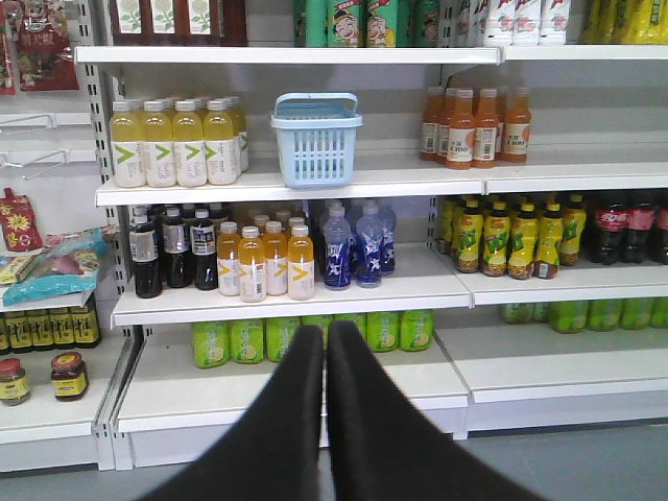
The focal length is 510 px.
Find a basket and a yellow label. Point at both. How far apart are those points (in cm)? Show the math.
Basket: at (316, 127), depth ≈ 107.5 cm
Yellow label: at (66, 386), depth ≈ 127.6 cm
Difference across the image ≈ 85.6 cm
Depth difference = 127.6 − 107.5 = 20.1 cm
Total distance = √(difference across the image² + depth difference²) = √(85.6² + 20.1²) = 87.9 cm
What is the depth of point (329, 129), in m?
1.094
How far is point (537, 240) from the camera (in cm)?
138.0
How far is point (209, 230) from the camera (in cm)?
128.9
